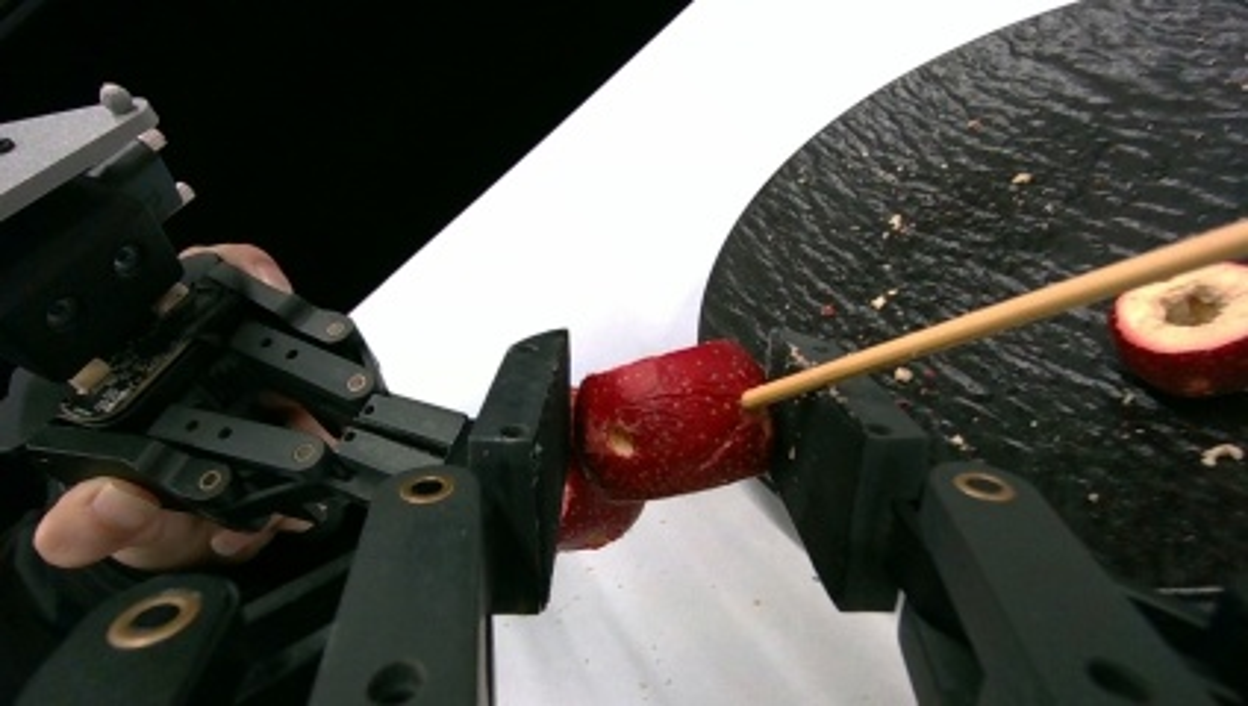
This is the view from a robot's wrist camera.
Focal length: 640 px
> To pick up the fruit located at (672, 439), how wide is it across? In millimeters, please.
24 mm.
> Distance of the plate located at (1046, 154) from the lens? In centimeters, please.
20.1 cm.
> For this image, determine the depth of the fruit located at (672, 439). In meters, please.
0.089 m.
